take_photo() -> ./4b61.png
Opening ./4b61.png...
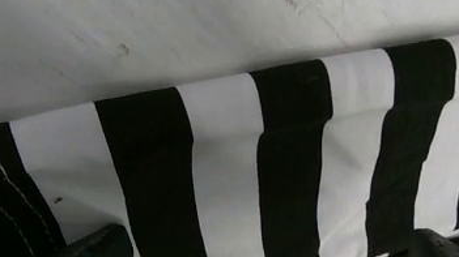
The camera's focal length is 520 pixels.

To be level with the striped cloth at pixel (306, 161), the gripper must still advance 1.8 centimeters.
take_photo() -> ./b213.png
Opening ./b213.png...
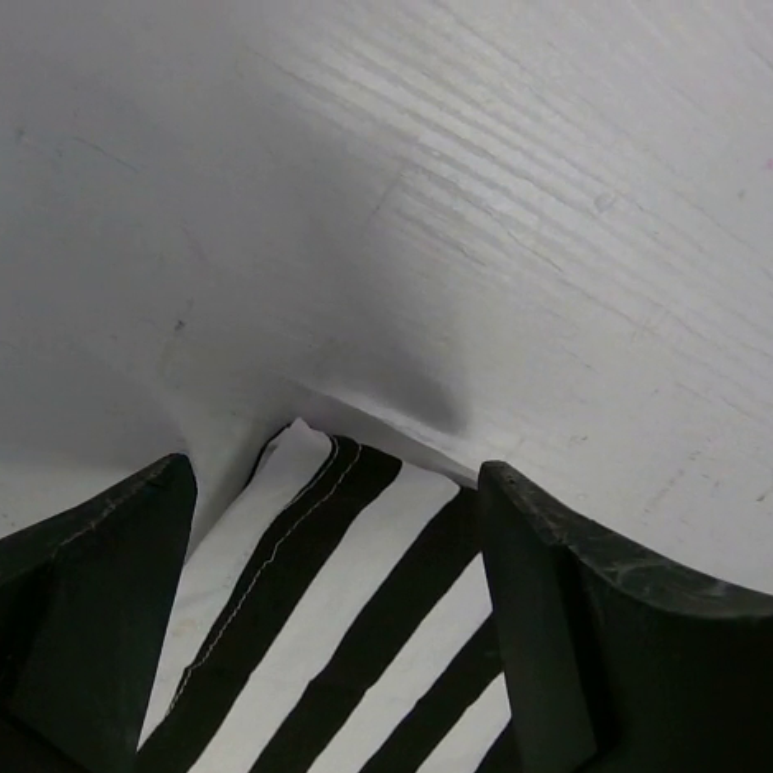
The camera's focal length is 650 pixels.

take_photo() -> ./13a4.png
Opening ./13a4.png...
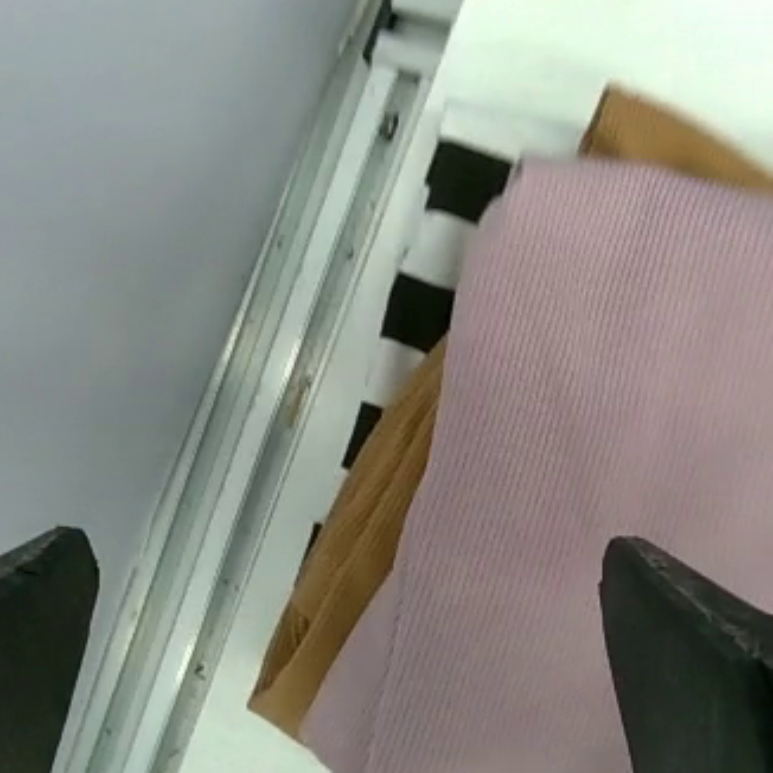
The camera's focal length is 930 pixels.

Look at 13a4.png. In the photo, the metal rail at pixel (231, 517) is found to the left of the gripper.
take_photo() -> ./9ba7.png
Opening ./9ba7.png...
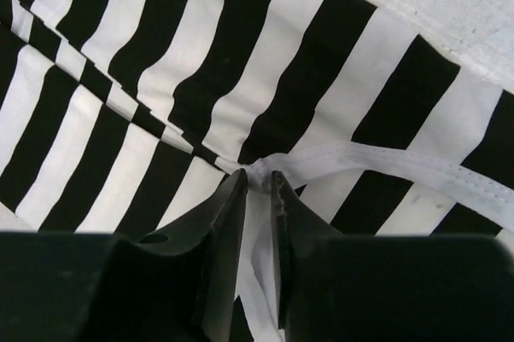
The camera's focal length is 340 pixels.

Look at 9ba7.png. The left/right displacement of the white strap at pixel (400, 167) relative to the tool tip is 5.8 centimeters right.
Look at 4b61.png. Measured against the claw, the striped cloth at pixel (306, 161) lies right.
